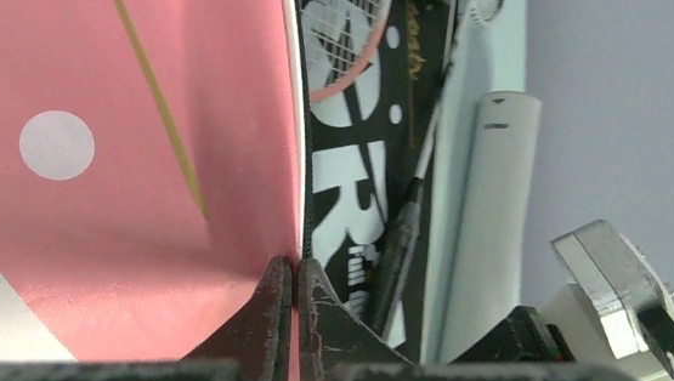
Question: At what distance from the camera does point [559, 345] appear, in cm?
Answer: Estimated at 24.2 centimeters.

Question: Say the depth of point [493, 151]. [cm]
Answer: Close to 57.2 centimeters.

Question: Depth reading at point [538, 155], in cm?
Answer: Looks like 82.1 centimeters.

